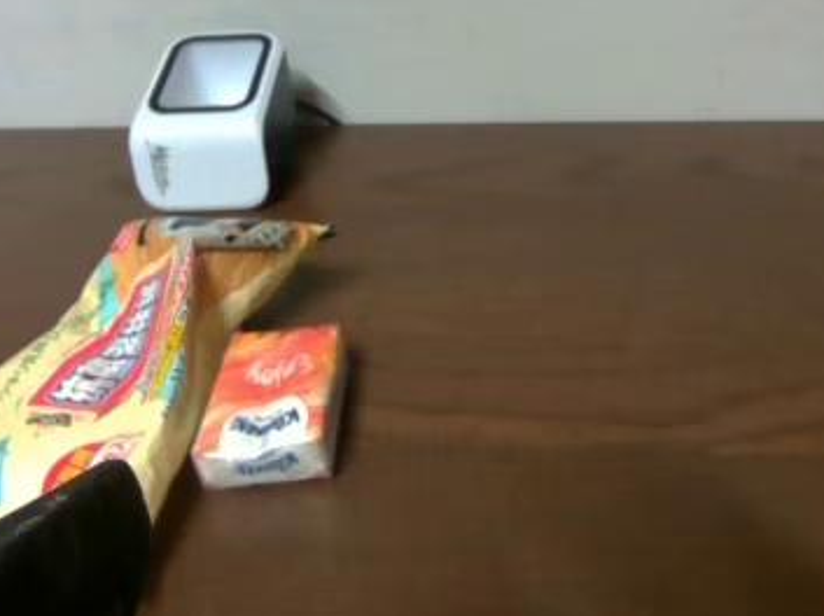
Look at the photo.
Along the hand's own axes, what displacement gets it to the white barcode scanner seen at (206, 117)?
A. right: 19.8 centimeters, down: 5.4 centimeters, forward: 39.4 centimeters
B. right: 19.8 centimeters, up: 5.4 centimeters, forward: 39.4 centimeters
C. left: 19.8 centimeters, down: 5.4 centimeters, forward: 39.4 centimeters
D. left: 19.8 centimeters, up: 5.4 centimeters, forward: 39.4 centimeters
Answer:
C.
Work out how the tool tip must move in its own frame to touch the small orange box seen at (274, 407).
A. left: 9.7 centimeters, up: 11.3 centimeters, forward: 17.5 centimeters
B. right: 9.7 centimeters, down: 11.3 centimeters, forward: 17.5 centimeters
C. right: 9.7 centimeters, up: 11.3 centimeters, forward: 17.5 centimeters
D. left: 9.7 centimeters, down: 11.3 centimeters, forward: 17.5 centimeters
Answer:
D.
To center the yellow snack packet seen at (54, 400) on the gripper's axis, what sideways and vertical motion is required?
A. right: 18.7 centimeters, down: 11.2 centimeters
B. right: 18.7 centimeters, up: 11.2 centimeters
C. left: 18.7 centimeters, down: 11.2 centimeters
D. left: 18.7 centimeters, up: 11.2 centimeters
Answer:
C.
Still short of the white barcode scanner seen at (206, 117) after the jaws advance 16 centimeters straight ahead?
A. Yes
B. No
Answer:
A.
